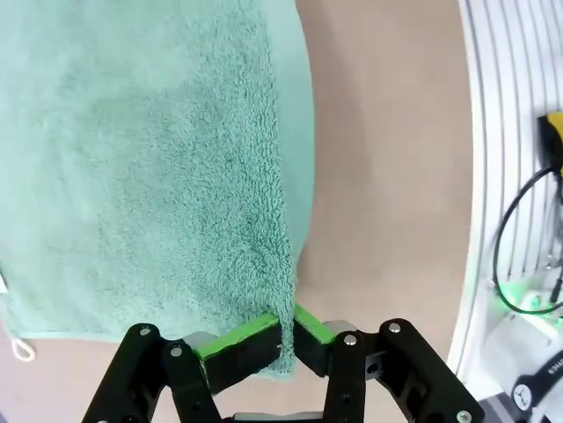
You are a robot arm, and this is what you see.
- Depth estimate for the spot at pixel <523, 351>, please. (in cm)
- 30.6 cm.
- Looking at this photo, what's the depth of the spot at pixel <403, 85>? (in cm)
- 17.4 cm.
- distance from camera to the spot at pixel <8, 260>? (in cm)
- 19.2 cm.
- please estimate depth for the spot at pixel <96, 273>
(in cm)
- 19.4 cm.
- What is the direct line distance between the spot at pixel <72, 201> and the spot at pixel <403, 85>? (in cm)
- 22.5 cm.
